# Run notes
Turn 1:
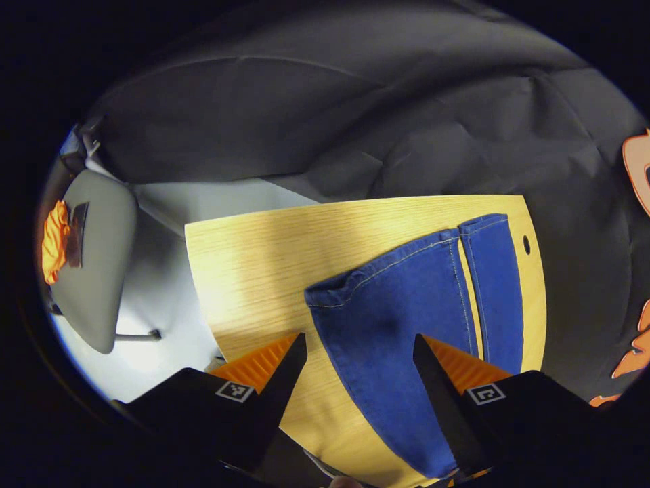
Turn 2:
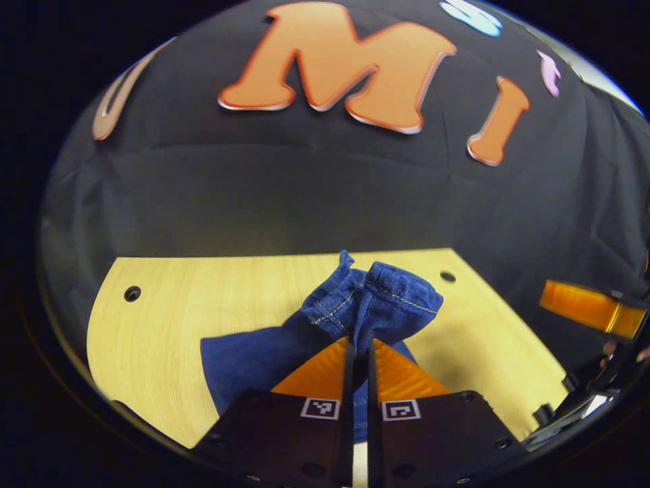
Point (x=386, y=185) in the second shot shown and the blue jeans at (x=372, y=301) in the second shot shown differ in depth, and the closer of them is the blue jeans at (x=372, y=301) in the second shot shown.
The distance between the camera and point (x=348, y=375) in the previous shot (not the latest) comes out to 16cm.
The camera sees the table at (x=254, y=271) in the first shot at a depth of 16cm.
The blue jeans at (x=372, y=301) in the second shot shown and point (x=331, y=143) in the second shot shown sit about 32cm from each other.
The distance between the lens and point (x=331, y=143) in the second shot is 34cm.
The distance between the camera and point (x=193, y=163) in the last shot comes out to 33cm.
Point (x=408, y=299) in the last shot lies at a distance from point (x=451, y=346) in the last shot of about 32cm.
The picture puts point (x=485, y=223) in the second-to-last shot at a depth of 29cm.
